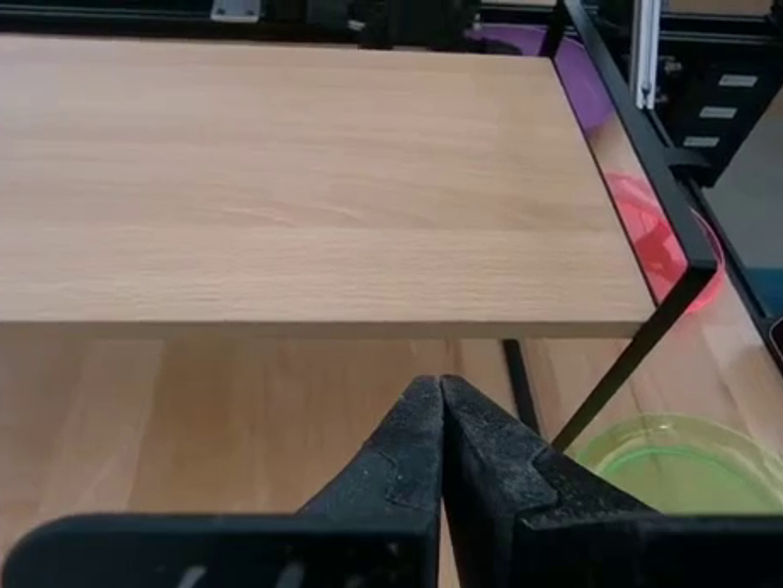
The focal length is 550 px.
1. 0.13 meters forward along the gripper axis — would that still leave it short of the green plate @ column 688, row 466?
yes
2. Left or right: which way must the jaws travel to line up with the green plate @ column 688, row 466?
Should be right.
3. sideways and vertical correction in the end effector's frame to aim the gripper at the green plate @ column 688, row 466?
It's 0.173 meters to the right and 0.149 meters down.
